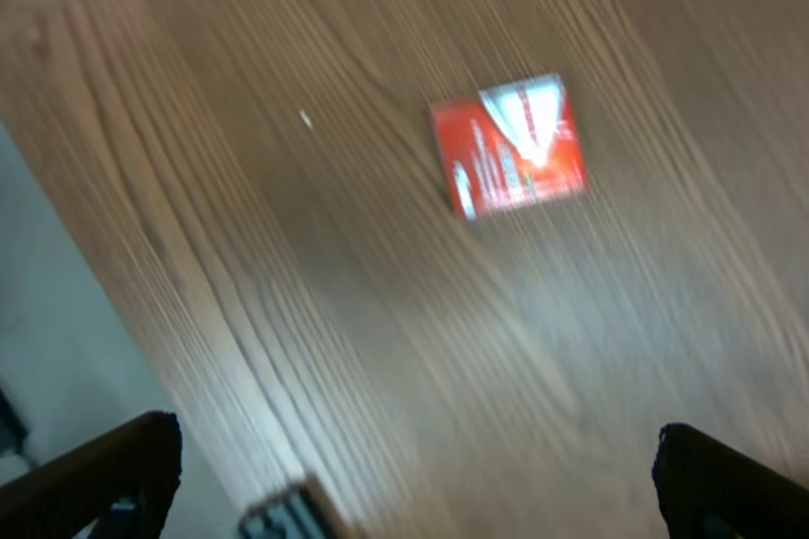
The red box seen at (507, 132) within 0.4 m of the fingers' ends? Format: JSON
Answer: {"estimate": true}
